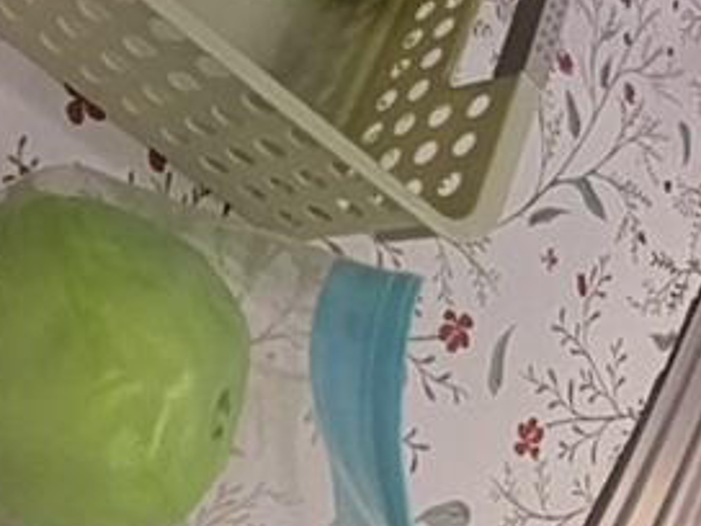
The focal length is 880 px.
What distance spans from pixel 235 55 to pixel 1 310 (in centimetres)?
7.8

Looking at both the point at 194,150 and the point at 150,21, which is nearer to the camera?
the point at 150,21

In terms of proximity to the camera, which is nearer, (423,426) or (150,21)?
(150,21)

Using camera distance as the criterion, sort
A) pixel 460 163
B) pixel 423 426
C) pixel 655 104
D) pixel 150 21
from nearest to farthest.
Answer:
1. pixel 150 21
2. pixel 460 163
3. pixel 423 426
4. pixel 655 104

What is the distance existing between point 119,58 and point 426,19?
0.134m

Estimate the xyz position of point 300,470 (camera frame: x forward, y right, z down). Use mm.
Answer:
(222, -13, 53)

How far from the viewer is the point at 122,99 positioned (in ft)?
0.790

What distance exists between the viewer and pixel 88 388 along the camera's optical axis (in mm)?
152

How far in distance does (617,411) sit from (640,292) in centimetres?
6.4

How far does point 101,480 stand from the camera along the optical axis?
15.6 centimetres

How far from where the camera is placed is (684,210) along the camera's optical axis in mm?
468

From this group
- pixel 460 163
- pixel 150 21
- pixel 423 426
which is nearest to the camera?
pixel 150 21

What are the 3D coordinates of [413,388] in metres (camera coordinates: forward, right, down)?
(0.329, 0.023, 0.047)

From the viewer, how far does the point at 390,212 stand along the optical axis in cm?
23.4

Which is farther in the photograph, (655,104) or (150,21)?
(655,104)

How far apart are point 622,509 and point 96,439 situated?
1.042ft

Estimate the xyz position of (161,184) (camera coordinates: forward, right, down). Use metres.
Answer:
(0.271, -0.059, -0.024)

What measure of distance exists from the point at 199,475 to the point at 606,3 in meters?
0.369

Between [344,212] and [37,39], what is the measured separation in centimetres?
10.0

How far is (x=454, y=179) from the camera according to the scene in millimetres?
252

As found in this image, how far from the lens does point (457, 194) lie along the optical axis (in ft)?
0.802

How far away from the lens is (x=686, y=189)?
1.555 feet

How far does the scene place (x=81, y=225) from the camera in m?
0.164
